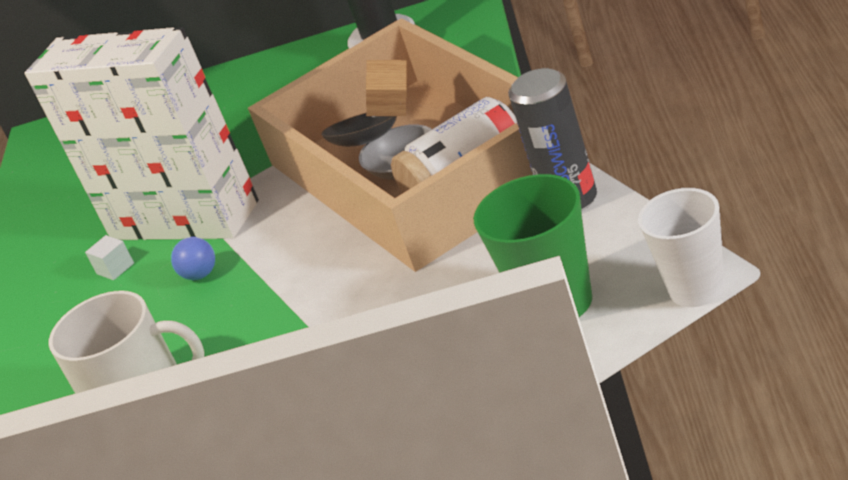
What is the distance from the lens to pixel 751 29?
3.339 meters

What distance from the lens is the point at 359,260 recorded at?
1.489 meters

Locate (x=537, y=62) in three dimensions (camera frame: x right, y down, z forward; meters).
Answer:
(0.258, -0.404, 3.541)

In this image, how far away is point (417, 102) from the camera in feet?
5.534

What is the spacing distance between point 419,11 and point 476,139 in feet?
1.376

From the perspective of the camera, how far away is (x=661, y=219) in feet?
4.253

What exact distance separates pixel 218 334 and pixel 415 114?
356 mm

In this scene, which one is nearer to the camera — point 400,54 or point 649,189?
point 400,54

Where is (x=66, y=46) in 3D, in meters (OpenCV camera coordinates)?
(-0.357, -0.193, 1.552)

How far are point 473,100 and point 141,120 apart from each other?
0.343 meters

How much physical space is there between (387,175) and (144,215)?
0.262 meters

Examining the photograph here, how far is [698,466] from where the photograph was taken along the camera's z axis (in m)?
2.419

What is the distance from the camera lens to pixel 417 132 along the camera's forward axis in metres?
1.600

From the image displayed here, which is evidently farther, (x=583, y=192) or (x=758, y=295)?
(x=758, y=295)

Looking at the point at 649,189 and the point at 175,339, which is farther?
the point at 649,189

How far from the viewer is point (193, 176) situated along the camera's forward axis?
5.070 ft

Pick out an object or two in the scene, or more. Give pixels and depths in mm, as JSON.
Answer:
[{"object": "ball", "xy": [193, 258], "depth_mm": 1516}, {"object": "block", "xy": [109, 257], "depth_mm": 1580}]

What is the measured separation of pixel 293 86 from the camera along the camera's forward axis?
164.4 centimetres
